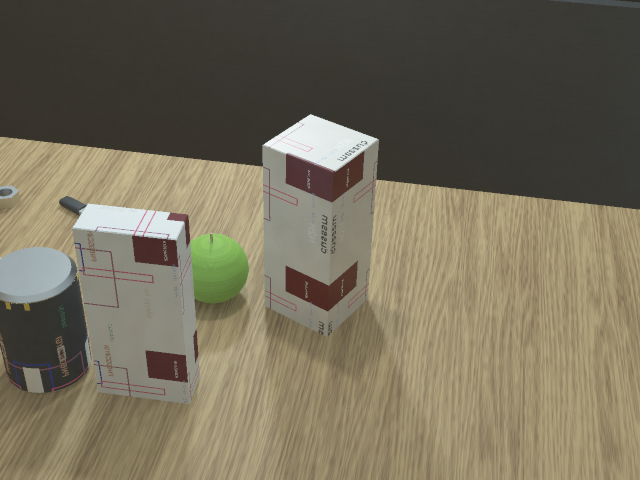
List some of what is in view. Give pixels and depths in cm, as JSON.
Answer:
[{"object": "box", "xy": [318, 221], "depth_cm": 81.0}, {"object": "nut", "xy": [9, 197], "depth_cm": 103.3}]

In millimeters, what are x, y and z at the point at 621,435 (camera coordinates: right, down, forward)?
(255, 165, 789)

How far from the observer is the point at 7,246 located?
3.224ft

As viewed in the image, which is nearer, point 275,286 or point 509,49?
point 275,286

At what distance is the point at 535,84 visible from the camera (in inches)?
49.44

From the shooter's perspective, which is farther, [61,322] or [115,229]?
[61,322]

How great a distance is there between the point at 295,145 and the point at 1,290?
271mm

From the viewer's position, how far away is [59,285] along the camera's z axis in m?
0.760

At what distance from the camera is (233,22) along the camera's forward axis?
1.280 metres

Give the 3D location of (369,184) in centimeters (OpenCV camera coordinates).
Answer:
(4.4, -5.0, 83.6)

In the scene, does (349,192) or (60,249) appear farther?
(60,249)

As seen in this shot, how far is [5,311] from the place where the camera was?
75.5 centimetres

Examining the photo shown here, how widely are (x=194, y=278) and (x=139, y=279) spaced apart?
150 mm

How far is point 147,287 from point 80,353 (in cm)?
12.1

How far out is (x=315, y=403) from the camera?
810 mm

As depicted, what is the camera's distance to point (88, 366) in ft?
2.724

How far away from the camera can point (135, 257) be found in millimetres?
718

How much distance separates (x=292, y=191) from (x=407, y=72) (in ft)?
1.716
